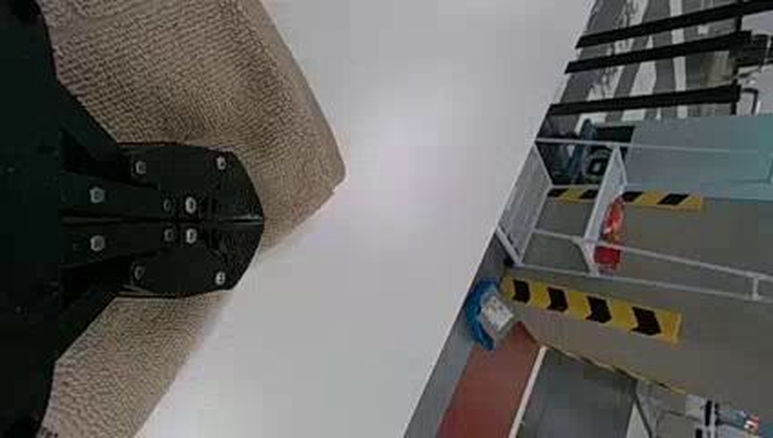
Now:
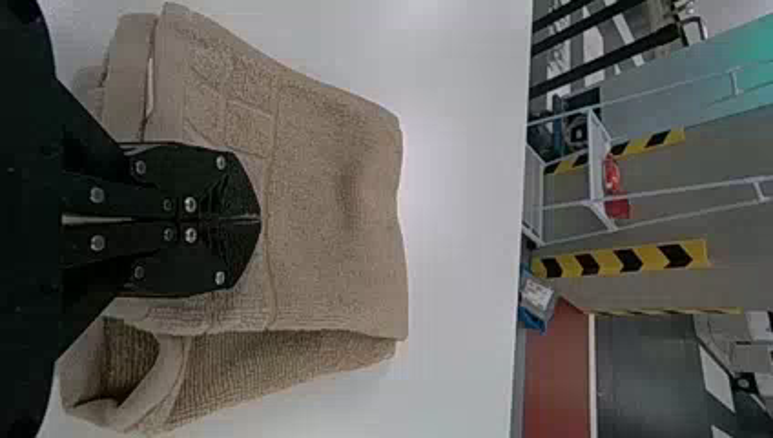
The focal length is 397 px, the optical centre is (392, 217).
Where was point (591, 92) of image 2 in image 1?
[625, 128]
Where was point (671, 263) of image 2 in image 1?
[639, 328]
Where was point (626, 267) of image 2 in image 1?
[593, 316]
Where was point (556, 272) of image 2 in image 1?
[524, 297]
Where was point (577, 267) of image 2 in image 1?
[545, 299]
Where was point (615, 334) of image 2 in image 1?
[560, 370]
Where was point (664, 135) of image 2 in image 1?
[681, 198]
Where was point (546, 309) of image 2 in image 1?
[500, 330]
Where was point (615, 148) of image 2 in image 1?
[628, 194]
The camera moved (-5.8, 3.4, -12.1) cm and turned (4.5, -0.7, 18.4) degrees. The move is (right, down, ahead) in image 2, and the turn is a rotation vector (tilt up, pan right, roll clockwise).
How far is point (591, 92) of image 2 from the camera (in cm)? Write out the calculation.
In image 1: (625, 128)
Lens distortion: small
Corrected for the turn = (625, 128) rotated by (-4.5, 0.7, -18.4) degrees = (592, 91)
Shift in x = 592 − 591 = 1 px, too small to triangulate
Depth by eye ≈ 251.9 cm
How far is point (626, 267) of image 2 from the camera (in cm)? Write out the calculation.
In image 1: (593, 316)
Lens distortion: small
Corrected for the turn = (593, 316) rotated by (-4.5, 0.7, -18.4) degrees = (629, 278)
Shift in y = 278 − 267 = 11 px
Pixels from centre = 278 − 217 = 61 px
Depth = (focal length × move down − pixels from centre × move ahead) / shift = (397 × 3.4 − 61 × (-12.1)) / 11 = (1349.8 − (-738.1)) / 11 = 2087.9 / 11 = 189.8 cm
